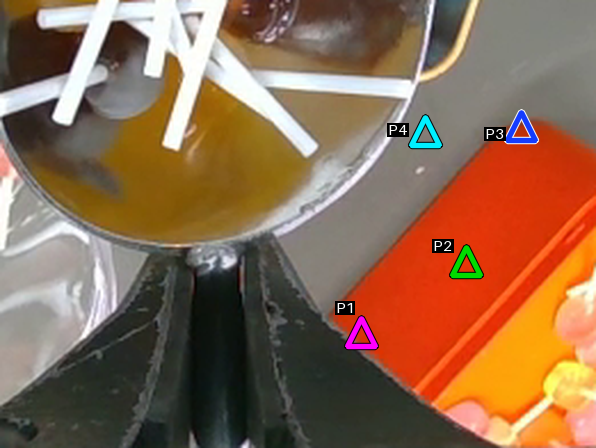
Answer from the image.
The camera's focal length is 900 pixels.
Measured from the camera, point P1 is 31.1 cm away.
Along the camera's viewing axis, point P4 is 30.5 cm out.
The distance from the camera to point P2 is 29.9 cm.
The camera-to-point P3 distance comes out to 31.9 cm.
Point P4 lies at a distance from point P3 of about 3.8 cm.
